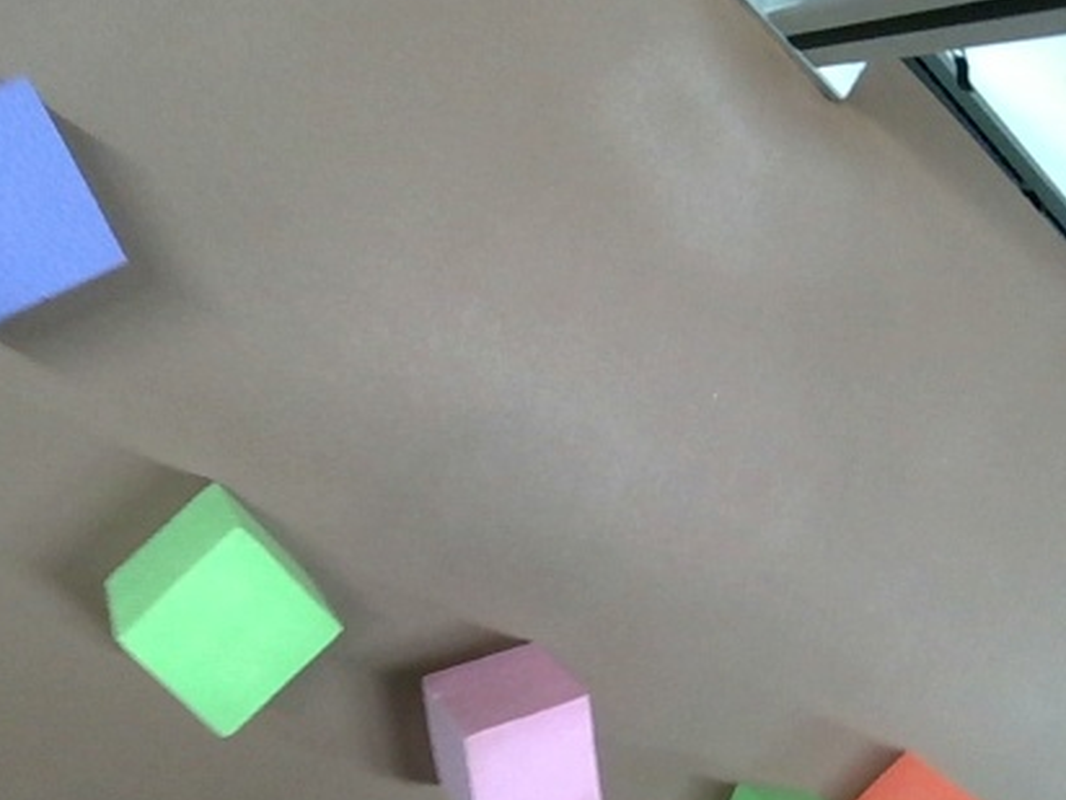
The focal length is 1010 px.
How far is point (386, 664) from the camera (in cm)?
46.6
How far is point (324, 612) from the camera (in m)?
0.380
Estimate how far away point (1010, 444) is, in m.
0.593
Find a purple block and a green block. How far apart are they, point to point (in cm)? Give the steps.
Purple block: pixel (508, 715), depth ≈ 43.3 cm
Green block: pixel (216, 612), depth ≈ 36.3 cm
Offset across the image ≈ 11.8 cm
Depth offset = 43.3 - 36.3 = 7.0 cm
Straight-line distance = √(offset across the image² + depth offset²) = √(11.8² + 7.0²) = 13.7 cm
